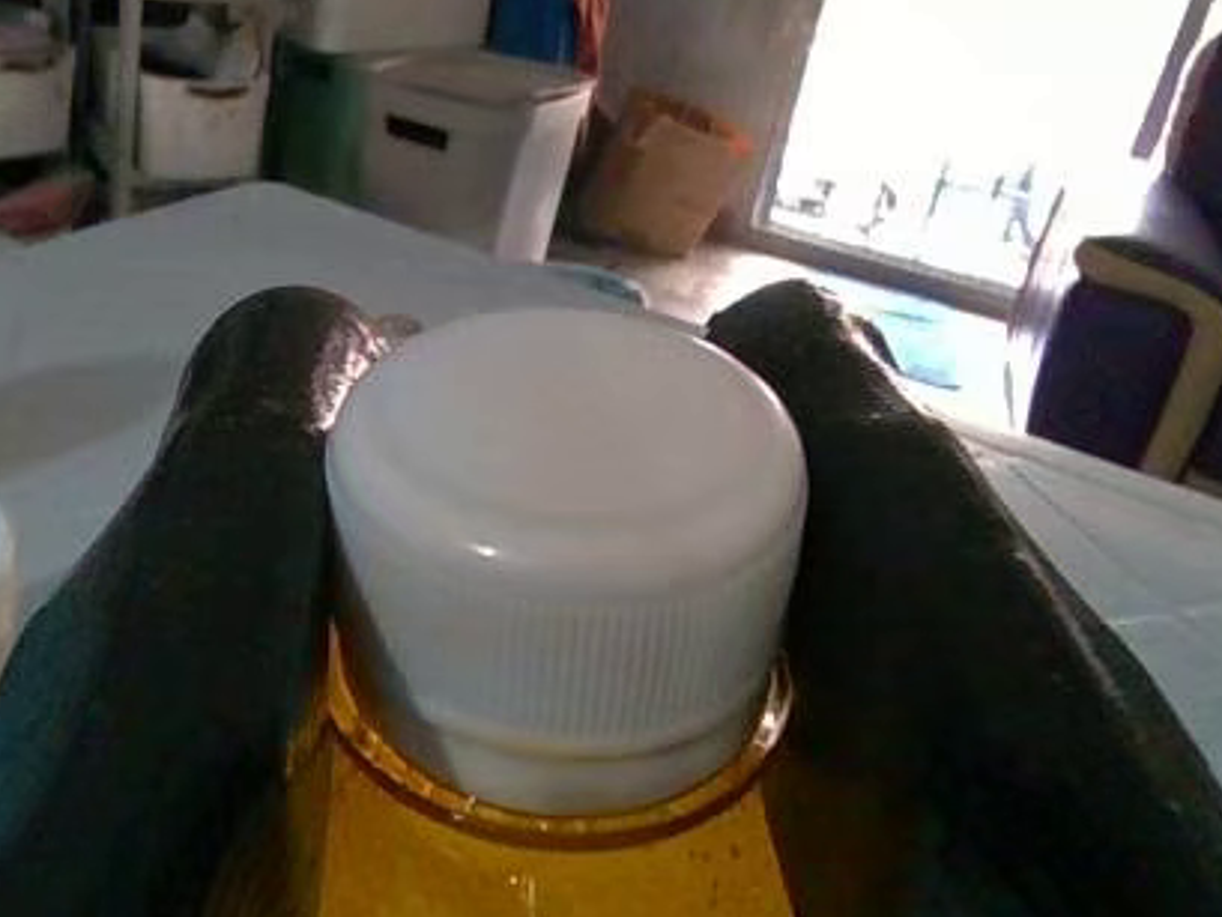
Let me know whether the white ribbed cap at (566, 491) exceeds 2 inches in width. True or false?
false

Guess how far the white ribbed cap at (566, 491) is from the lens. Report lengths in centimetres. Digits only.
6

